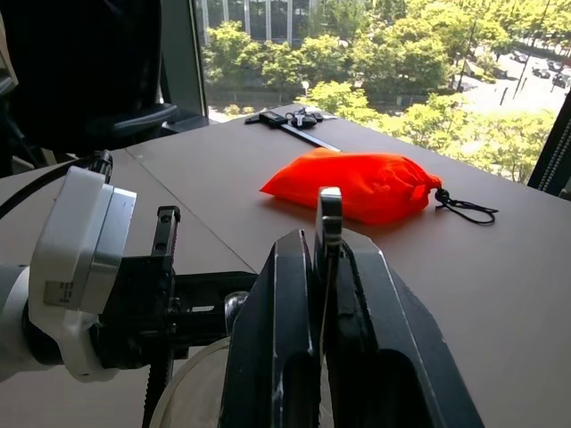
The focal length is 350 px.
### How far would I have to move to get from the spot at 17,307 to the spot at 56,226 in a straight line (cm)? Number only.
5.1

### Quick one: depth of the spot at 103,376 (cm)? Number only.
16.2

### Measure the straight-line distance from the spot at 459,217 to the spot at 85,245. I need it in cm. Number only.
41.3

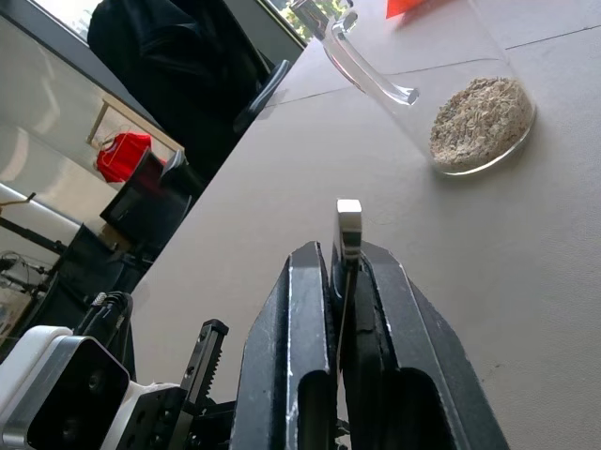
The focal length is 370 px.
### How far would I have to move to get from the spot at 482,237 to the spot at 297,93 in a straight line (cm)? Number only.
44.4

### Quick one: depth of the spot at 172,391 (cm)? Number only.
16.8

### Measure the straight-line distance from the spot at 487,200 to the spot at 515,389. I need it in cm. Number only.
10.8

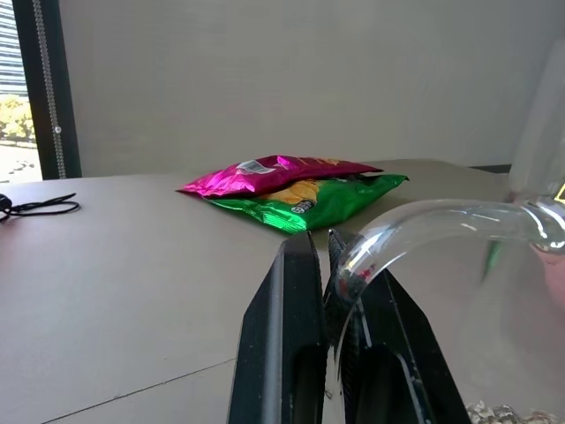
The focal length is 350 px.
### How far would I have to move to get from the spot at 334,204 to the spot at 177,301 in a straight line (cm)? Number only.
17.0

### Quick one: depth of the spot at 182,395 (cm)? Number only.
14.0

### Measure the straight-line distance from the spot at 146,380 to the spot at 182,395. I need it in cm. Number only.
1.8

